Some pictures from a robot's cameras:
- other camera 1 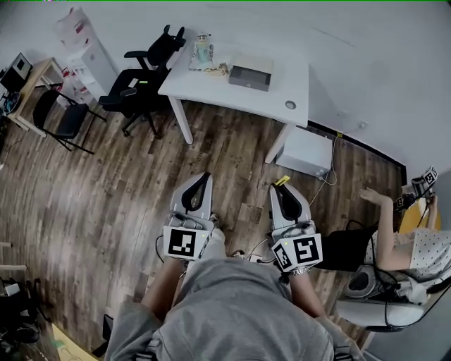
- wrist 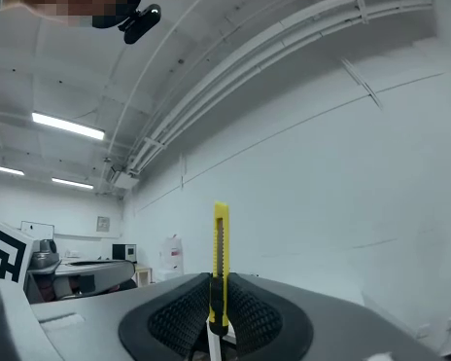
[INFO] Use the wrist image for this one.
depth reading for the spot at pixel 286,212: 1.14 m
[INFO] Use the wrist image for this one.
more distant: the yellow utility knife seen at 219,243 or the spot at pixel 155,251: the spot at pixel 155,251
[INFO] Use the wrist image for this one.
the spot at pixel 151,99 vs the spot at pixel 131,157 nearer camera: the spot at pixel 151,99
